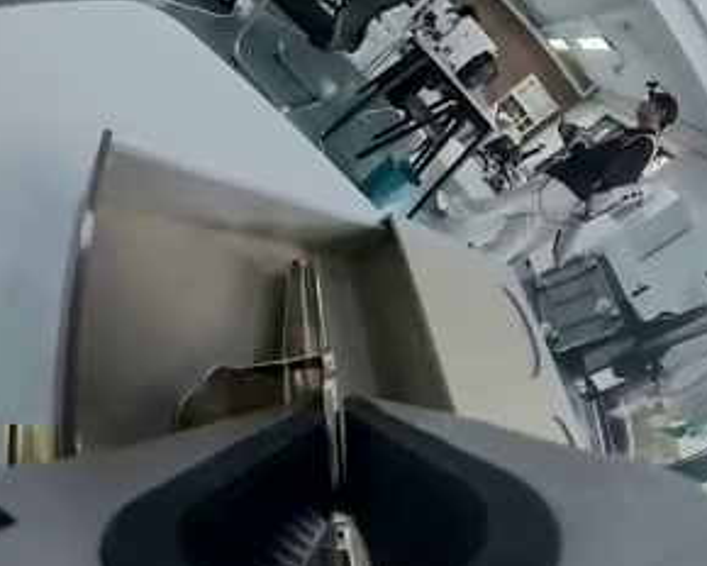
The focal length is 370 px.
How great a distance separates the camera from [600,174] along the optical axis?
1871 millimetres

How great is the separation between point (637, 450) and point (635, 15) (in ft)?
13.09

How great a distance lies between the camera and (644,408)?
8.853ft

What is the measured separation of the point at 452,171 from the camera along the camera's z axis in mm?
1858

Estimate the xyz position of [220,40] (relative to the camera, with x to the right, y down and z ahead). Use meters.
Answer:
(-0.725, -1.301, 1.647)

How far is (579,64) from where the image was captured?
169.14 inches

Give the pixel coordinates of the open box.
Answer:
(84, 267)

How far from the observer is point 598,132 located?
4.64m

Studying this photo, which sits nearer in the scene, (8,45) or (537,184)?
(8,45)

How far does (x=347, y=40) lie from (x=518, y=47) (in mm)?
4422

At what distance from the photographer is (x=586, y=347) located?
9.861ft

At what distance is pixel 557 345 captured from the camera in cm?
279.8

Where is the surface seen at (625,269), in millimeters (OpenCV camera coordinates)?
(2724, -49, 3262)

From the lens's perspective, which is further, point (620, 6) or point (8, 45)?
point (620, 6)

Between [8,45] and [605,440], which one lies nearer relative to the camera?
[8,45]

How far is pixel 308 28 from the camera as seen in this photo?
1432 millimetres

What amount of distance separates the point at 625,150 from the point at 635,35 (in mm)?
2796

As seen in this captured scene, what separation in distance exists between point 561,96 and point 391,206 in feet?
15.65
